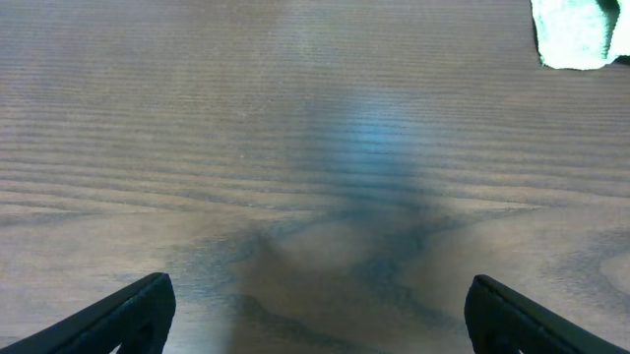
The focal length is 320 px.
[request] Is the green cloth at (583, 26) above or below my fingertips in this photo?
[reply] The green cloth at (583, 26) appears above the fingertips in the photo.
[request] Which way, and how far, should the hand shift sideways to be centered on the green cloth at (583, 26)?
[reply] Just about 8.2 in to the right.
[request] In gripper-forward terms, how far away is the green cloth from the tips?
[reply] 8.1 in.
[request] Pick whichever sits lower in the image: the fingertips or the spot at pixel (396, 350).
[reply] In the image, the spot at pixel (396, 350) appears lower than the fingertips.
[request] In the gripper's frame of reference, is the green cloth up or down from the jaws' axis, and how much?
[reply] The green cloth is 2.8 in up.
